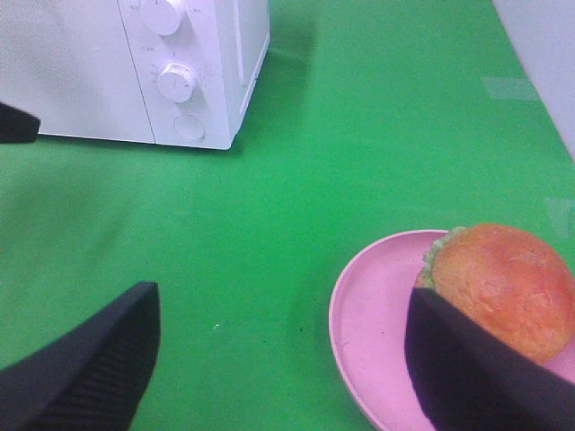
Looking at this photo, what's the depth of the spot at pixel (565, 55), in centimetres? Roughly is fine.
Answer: 57 centimetres
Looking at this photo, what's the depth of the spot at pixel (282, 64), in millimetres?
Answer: 690 millimetres
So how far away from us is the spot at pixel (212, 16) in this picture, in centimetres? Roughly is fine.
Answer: 42 centimetres
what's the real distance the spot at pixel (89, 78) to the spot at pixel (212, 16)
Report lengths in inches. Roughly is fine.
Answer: 6 inches
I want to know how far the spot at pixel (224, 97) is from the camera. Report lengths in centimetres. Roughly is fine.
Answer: 48 centimetres
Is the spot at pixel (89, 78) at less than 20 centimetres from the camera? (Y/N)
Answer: N
